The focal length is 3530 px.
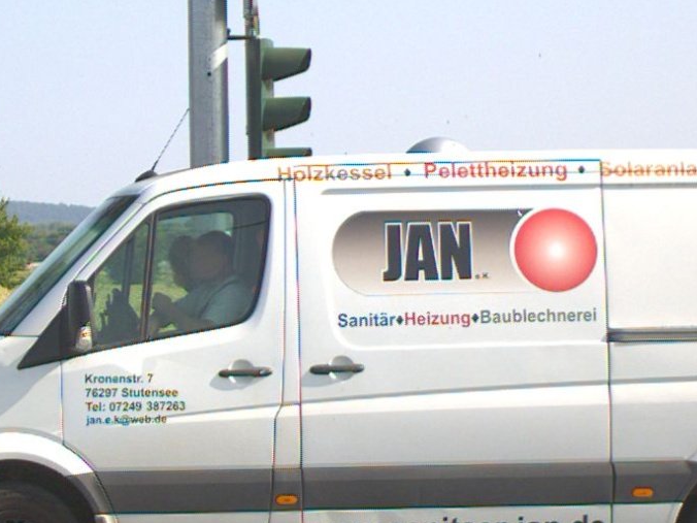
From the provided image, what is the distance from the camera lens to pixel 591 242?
17362 mm

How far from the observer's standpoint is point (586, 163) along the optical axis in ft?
57.2

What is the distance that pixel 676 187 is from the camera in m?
17.5

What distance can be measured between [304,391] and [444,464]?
773mm

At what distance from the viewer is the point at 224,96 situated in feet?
80.5

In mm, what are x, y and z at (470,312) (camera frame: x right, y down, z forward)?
(595, 244, 17264)

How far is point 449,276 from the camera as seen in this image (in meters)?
17.3

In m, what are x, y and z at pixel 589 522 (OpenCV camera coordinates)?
(1.17, 1.26, 17.24)

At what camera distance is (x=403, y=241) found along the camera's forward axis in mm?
17253

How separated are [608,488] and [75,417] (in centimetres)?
261

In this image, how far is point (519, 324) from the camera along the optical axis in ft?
56.7

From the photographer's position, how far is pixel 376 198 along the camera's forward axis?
17.3m

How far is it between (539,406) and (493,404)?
233mm

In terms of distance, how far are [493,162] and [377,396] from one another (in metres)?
1.29

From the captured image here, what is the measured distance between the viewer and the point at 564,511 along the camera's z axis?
1725 centimetres

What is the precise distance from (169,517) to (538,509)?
1.80 m

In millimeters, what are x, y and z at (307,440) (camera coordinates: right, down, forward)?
(-196, 863, 17141)
